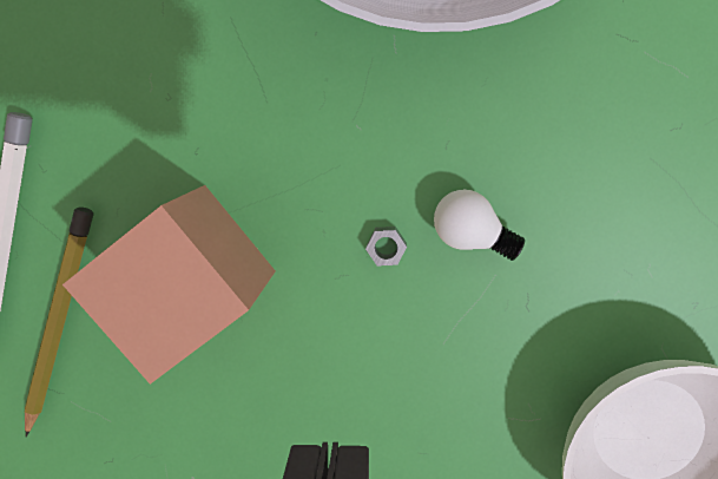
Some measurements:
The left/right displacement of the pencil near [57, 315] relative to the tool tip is 144 mm to the left.
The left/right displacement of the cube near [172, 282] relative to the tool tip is 71 mm to the left.
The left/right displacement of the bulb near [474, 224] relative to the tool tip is 47 mm to the right.
